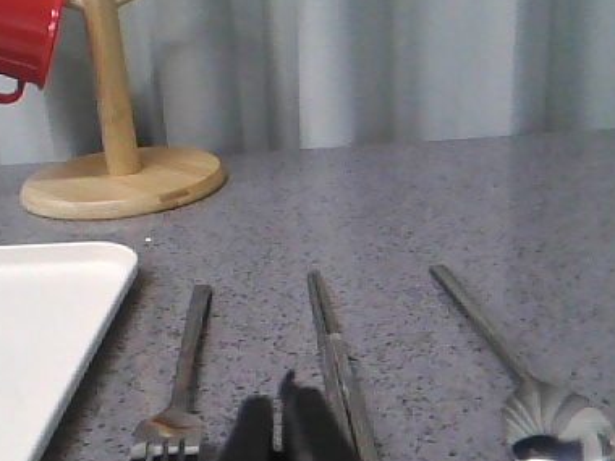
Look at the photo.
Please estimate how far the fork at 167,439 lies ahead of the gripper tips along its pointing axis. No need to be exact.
~13 centimetres.
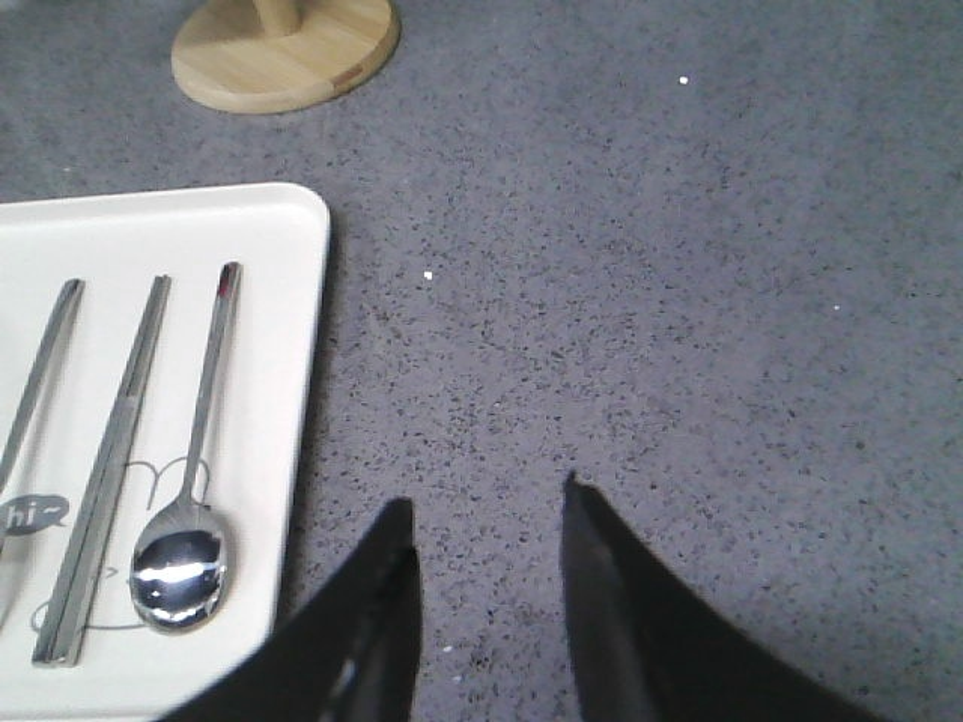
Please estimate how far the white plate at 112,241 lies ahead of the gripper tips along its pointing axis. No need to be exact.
~29 centimetres.
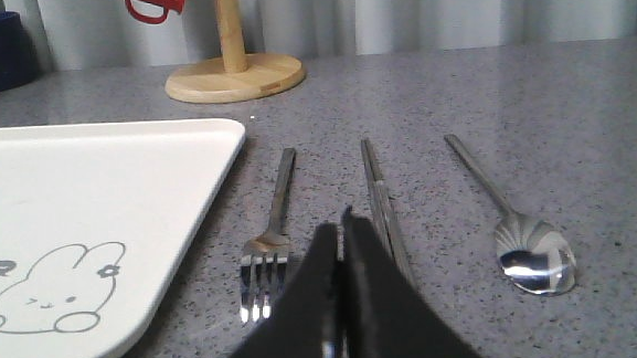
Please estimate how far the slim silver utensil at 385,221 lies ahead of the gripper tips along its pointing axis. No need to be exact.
~17 centimetres.
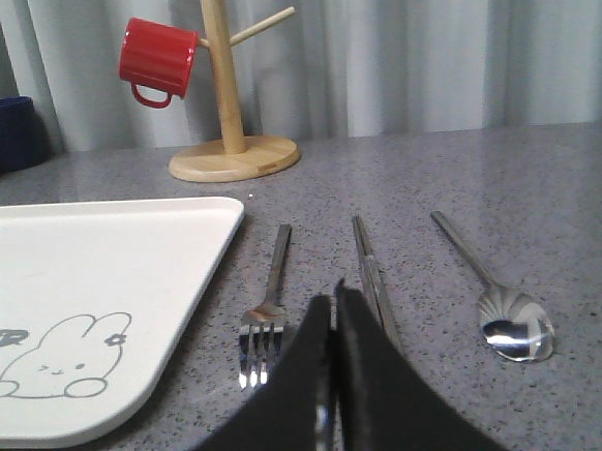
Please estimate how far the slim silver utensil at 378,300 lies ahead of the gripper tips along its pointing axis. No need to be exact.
~17 centimetres.
